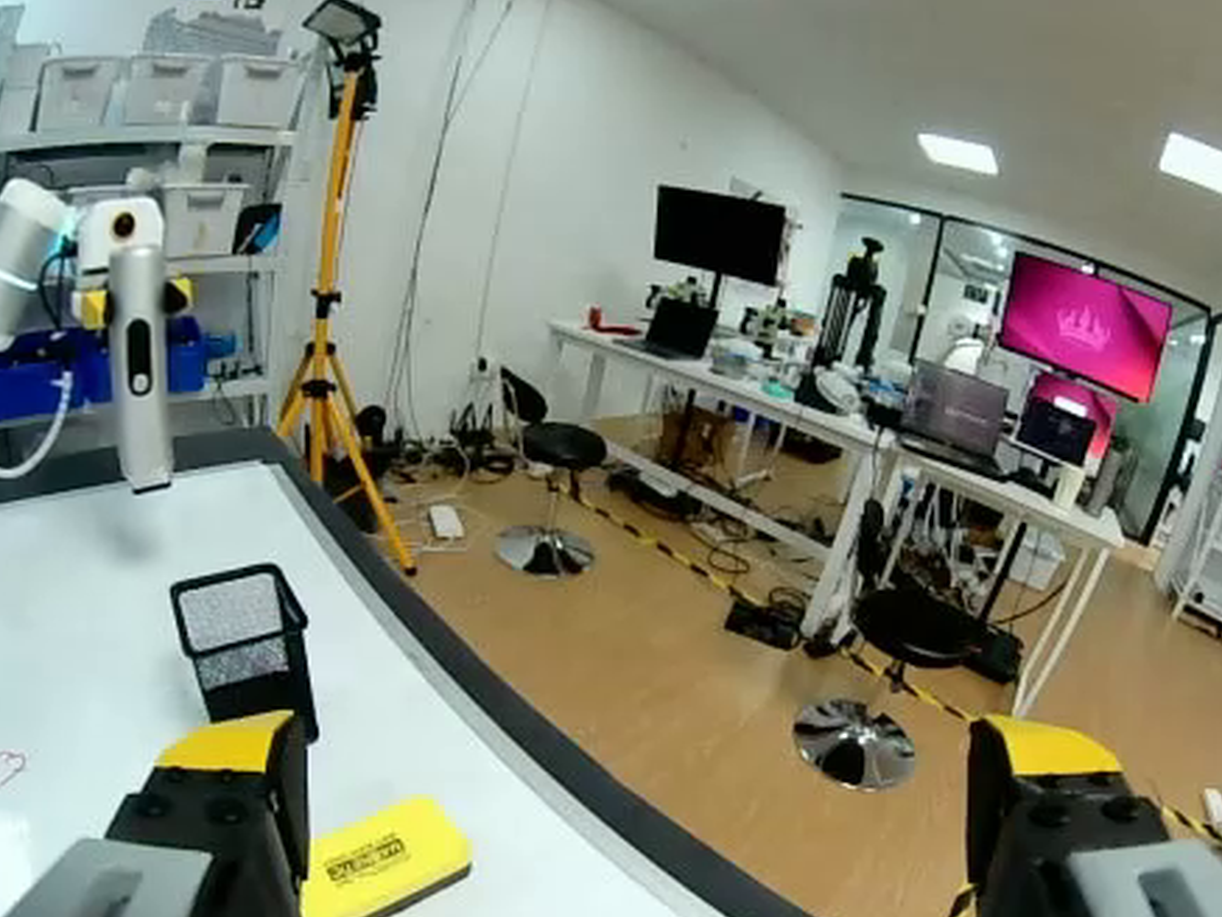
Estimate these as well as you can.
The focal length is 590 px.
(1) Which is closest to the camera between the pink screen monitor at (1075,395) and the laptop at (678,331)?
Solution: The pink screen monitor is closer.
